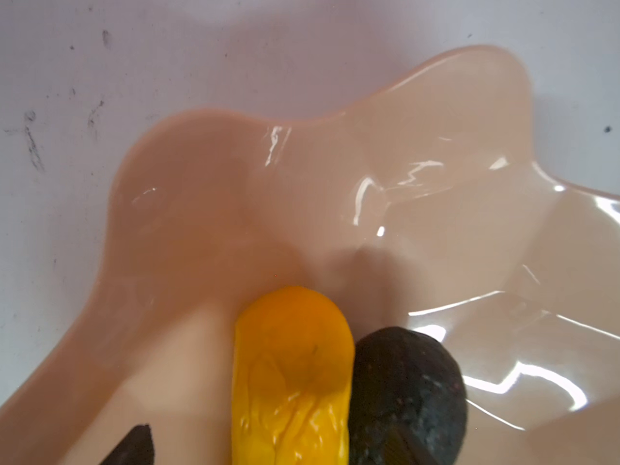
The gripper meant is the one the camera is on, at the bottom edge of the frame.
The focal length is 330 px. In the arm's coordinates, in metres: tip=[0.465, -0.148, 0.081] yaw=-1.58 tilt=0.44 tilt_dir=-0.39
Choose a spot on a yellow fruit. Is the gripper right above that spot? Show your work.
Yellow fruit: pixel (291, 404)
Where the gripper would land: (252, 420)
Error right in the picture ~ 0.013 m
Error up in the picture ~ 0.005 m
Picture right, in the arm's axes = (cos(yaw), sin(yaw)) = (cos(-1.58), sin(-1.58)) = (-0.009, -1.000)
Picture up, in the arm's axes = (-sin(yaw), cos(yaw)) = (1.000, -0.009)
Move = error right * picture right + error up * picture up = 0.013 * (-0.009, -1.000) + 0.005 * (1.000, -0.009) = (0.005, -0.013) m
Target = tip + move = (0.465, -0.148) + (0.005, -0.013) = (0.470, -0.161) m
Distance to move = sqrt(0.005**2 + (-0.013)**2) = 0.014 m
Lined up (within 0.02 m)? 0.014 < 0.02, so yes
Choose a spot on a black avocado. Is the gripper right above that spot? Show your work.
Black avocado: pixel (405, 379)
Where the gripper would land: (252, 420)
Error right in the picture ~ 0.058 m
Error up in the picture ~ 0.009 m
Picture right, in the arm's axes = (cos(yaw), sin(yaw)) = (cos(-1.58), sin(-1.58)) = (-0.009, -1.000)
Picture up, in the arm's axes = (-sin(yaw), cos(yaw)) = (1.000, -0.009)
Move = error right * picture right + error up * picture up = 0.058 * (-0.009, -1.000) + 0.009 * (1.000, -0.009) = (0.008, -0.058) m
Target = tip + move = (0.465, -0.148) + (0.008, -0.058) = (0.473, -0.206) m
Distance to move = sqrt(0.008**2 + (-0.058)**2) = 0.059 m
Lined up (within 0.02 m)? 0.059 >= 0.02, so no
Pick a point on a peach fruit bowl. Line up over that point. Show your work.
Peach fruit bowl: pixel (450, 178)
Where the gripper would land: (252, 420)
Error right in the picture ~ 0.079 m
Error up in the picture ~ 0.079 m
Picture right, in the arm's axes = (cos(yaw), sin(yaw)) = (cos(-1.58), sin(-1.58)) = (-0.009, -1.000)
Picture up, in the arm's axes = (-sin(yaw), cos(yaw)) = (1.000, -0.009)
Move = error right * picture right + error up * picture up = 0.079 * (-0.009, -1.000) + 0.079 * (1.000, -0.009) = (0.078, -0.080) m
Target = tip + move = (0.465, -0.148) + (0.078, -0.080) = (0.543, -0.228) m
Distance to move = sqrt(0.078**2 + (-0.080)**2) = 0.112 m
Lined up already (within 0.02 m)? 0.112 >= 0.02, so no
